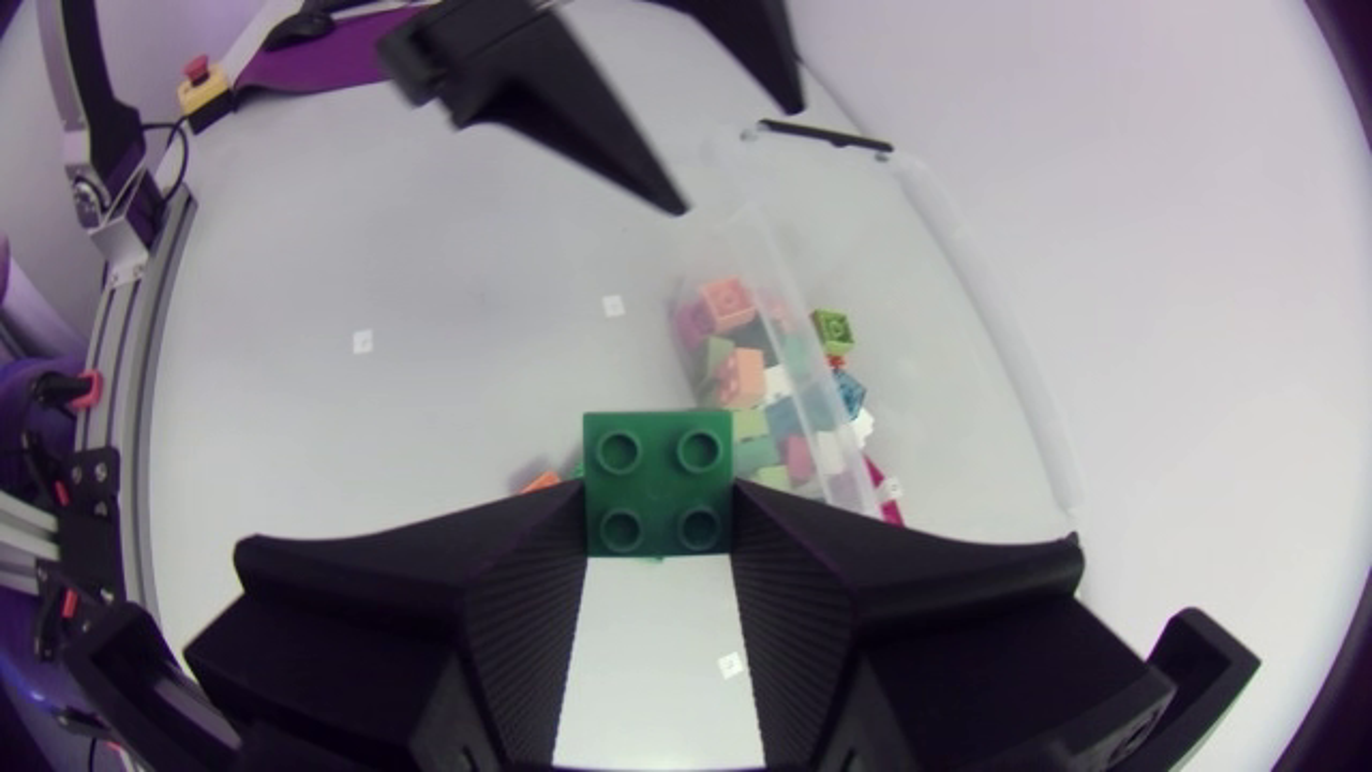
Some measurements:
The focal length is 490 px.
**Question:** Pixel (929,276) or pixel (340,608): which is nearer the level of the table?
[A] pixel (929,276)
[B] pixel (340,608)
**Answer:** [A] pixel (929,276)

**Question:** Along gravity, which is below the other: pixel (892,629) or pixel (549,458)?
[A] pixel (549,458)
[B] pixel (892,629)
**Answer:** [A] pixel (549,458)

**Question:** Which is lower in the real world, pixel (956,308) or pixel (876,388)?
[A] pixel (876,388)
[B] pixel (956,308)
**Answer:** [A] pixel (876,388)

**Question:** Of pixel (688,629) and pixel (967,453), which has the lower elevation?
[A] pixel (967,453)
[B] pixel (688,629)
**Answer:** [B] pixel (688,629)

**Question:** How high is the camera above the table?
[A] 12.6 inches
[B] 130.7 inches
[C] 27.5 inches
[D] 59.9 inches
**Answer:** [A] 12.6 inches

